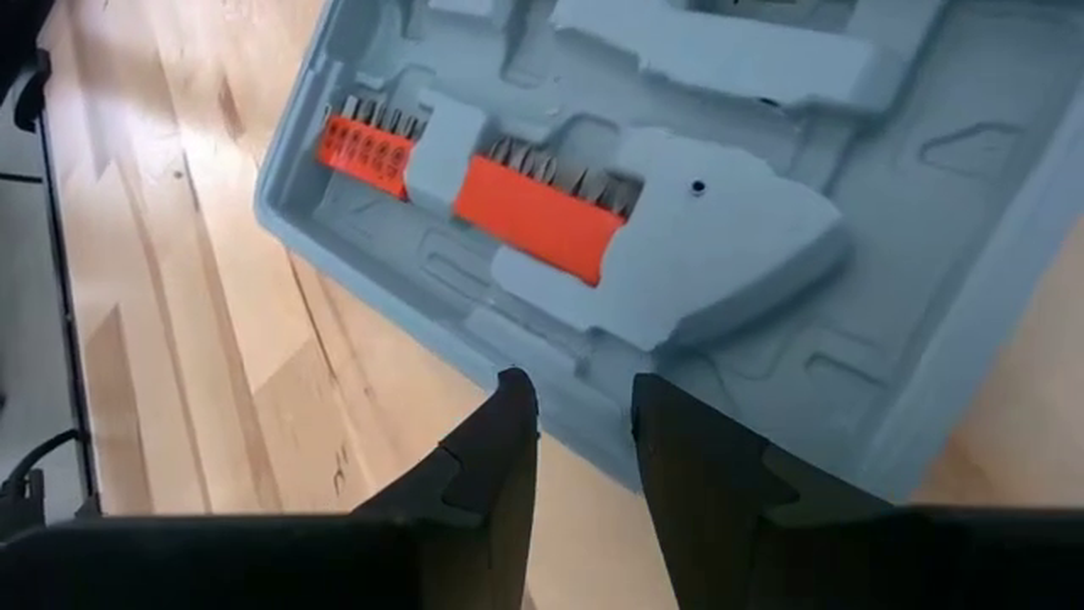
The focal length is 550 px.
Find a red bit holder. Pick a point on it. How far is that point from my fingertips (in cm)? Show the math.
Where the fingertips would meet: pixel (593, 400), depth: about 10.9 cm
Red bit holder: pixel (363, 151), depth: about 17.5 cm
Forward = object depth - fingertip depth = 17.5 - 10.9 = 6.6 cm
Right of the fingertips: about -6.7 cm
Down from the fingertips: about -6.8 cm
Distance = sqrt(forward^2 + right^2 + down^2) = sqrt(6.6^2 + (-6.7)^2 + (-6.8)^2) = 11.6 cm
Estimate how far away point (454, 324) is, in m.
0.148
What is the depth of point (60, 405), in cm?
33.1
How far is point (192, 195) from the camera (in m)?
0.277
